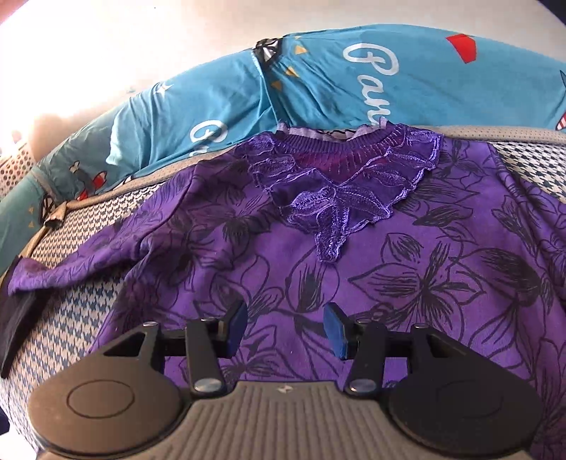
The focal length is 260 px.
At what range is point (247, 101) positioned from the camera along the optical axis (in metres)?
0.38

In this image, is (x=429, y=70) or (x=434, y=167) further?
(x=429, y=70)

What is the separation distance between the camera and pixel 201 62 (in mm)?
414

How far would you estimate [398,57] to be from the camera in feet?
0.98

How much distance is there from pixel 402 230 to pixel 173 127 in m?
0.42

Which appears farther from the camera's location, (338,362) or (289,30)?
(289,30)

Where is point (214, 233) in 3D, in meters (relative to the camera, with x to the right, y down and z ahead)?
(-0.071, -0.012, 0.262)

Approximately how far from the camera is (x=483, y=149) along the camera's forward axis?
24.6 cm

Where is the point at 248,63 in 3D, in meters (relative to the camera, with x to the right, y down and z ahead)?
(-0.058, -0.291, 0.348)

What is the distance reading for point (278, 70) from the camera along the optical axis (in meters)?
0.34

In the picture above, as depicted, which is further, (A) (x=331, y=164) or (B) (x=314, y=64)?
(B) (x=314, y=64)

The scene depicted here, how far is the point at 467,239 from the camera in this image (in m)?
0.18

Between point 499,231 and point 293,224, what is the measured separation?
197mm

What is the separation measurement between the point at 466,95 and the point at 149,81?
0.62 meters

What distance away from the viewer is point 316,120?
374mm

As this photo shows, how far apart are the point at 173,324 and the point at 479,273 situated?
0.837ft

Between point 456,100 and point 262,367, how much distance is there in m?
0.45

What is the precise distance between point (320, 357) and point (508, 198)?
0.23 meters

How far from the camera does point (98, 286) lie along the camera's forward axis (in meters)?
0.29

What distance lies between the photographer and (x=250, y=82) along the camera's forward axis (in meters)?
0.36

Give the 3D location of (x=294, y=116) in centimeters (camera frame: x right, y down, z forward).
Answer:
(1.6, -20.0, 37.7)

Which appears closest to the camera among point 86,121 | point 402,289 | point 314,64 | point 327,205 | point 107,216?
point 402,289

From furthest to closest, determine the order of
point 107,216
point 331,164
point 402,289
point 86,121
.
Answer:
1. point 86,121
2. point 107,216
3. point 331,164
4. point 402,289
